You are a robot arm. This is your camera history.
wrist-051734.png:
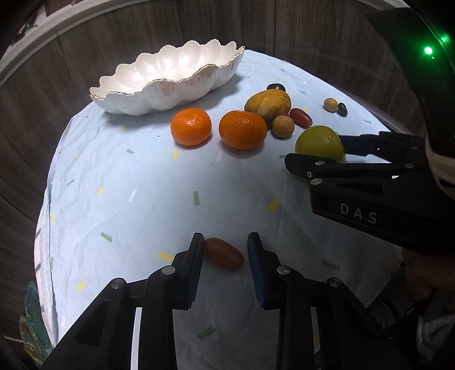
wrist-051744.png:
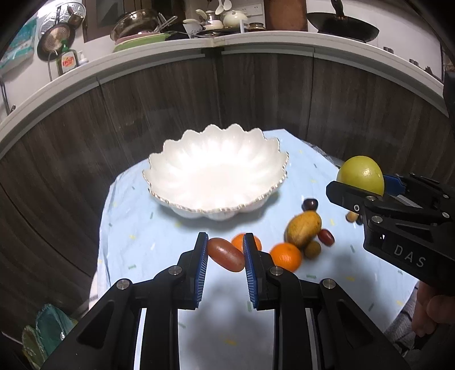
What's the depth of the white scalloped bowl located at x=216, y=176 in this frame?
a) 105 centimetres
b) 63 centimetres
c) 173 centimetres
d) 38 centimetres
d
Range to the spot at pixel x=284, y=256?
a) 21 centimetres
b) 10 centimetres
a
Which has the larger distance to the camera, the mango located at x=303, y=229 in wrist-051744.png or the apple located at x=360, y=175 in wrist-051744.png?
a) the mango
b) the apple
a
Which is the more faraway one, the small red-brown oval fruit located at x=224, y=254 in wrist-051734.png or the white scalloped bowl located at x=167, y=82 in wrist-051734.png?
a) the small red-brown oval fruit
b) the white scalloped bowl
b
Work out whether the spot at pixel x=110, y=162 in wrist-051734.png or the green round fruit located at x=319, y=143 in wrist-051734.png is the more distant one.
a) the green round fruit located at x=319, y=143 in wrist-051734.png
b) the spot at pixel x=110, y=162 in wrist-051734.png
b
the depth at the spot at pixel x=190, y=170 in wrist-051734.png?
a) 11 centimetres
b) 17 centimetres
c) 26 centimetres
b
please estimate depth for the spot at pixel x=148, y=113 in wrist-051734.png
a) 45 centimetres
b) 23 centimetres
b
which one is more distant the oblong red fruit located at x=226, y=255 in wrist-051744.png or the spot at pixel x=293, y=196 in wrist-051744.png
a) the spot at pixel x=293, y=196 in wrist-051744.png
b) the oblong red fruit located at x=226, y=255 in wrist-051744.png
a
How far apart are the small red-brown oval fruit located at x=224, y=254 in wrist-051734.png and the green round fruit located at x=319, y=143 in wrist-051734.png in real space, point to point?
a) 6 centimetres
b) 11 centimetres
b
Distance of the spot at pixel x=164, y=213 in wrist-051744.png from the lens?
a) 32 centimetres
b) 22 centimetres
a
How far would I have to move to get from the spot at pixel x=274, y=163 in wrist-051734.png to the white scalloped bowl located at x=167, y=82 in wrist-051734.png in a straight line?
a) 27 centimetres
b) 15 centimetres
b
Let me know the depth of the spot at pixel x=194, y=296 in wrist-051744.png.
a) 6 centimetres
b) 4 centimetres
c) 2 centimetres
a
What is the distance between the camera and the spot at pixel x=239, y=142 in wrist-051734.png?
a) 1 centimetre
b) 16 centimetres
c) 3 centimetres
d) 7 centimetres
b
